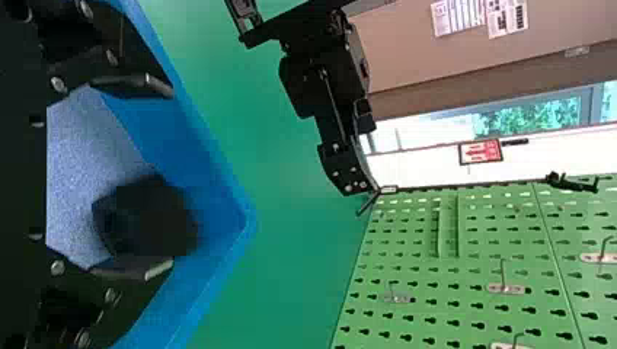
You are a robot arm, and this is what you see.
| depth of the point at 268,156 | 0.616 m |
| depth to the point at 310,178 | 0.756 m |
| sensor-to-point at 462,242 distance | 0.877 m |
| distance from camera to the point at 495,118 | 3.468 m |
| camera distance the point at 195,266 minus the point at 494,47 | -1.744 m |
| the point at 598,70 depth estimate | 1.976 m |
